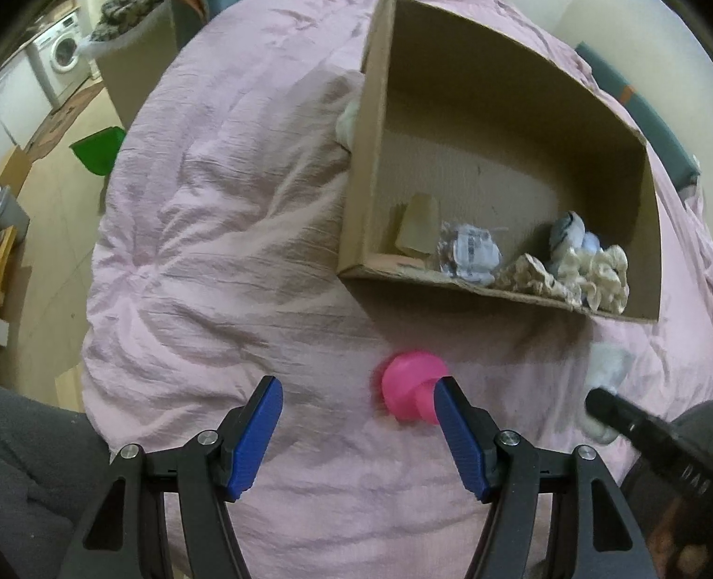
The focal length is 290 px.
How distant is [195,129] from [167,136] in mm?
28

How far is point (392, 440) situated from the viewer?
0.163 meters

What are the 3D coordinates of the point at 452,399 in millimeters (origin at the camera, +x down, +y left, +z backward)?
(39, -34, -93)

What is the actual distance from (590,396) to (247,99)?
379mm

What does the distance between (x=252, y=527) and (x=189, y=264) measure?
0.600 feet

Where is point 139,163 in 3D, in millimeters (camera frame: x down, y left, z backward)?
(-119, 199, -190)

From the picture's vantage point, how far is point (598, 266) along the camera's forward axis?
6.06 inches

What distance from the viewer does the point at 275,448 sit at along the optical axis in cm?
15.4

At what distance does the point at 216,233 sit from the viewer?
196mm

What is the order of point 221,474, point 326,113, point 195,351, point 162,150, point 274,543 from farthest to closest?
point 326,113
point 162,150
point 195,351
point 274,543
point 221,474

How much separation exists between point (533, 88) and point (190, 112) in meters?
0.308

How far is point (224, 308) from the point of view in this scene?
0.556ft

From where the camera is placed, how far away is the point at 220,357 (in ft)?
0.547

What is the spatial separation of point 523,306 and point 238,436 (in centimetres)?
23.1

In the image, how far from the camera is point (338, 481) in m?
0.147

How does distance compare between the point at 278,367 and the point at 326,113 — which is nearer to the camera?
the point at 278,367

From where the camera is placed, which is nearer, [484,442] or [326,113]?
[484,442]

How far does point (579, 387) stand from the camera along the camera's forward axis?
19.4 centimetres

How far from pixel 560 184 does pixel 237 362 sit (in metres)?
0.347

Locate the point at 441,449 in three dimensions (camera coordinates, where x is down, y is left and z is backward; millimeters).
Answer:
(107, -58, -166)

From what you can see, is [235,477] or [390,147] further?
[390,147]

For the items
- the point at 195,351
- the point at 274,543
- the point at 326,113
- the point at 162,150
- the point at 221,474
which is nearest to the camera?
the point at 221,474

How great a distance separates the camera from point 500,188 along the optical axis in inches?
8.90
